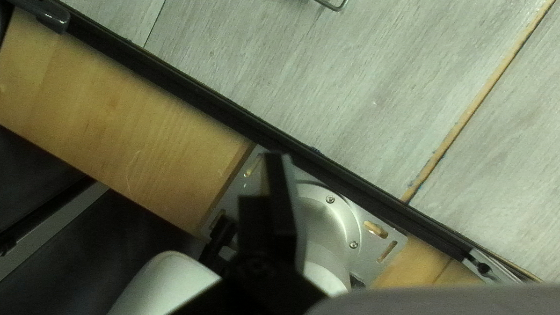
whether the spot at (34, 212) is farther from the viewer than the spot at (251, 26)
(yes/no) yes
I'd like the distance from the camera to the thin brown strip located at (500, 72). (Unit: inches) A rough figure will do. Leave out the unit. 19
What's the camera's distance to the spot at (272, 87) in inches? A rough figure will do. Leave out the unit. 20
